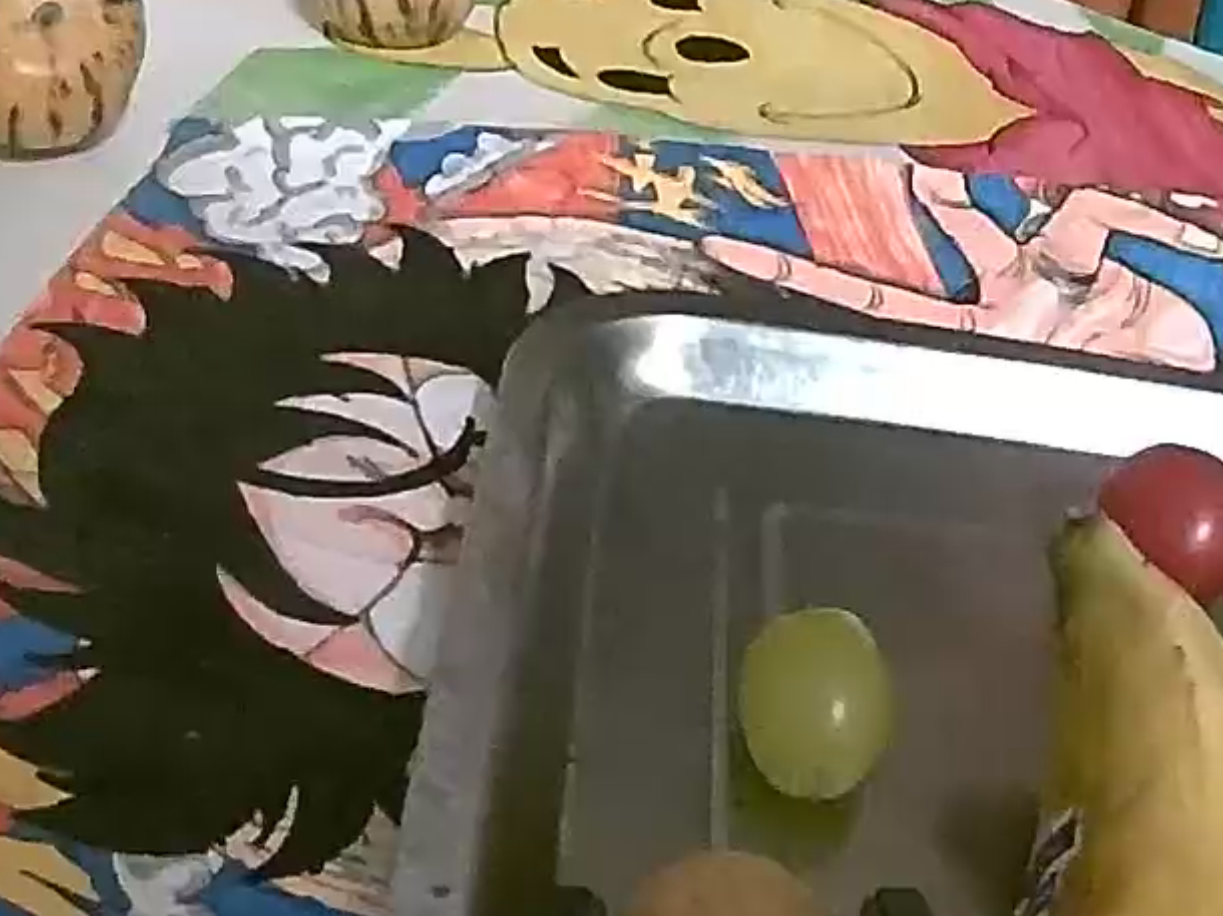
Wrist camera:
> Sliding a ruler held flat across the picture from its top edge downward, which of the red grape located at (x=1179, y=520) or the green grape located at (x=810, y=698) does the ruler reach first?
the red grape
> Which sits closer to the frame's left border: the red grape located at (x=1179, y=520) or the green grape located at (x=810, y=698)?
the green grape
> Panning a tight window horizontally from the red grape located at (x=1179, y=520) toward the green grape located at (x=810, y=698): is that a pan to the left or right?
left
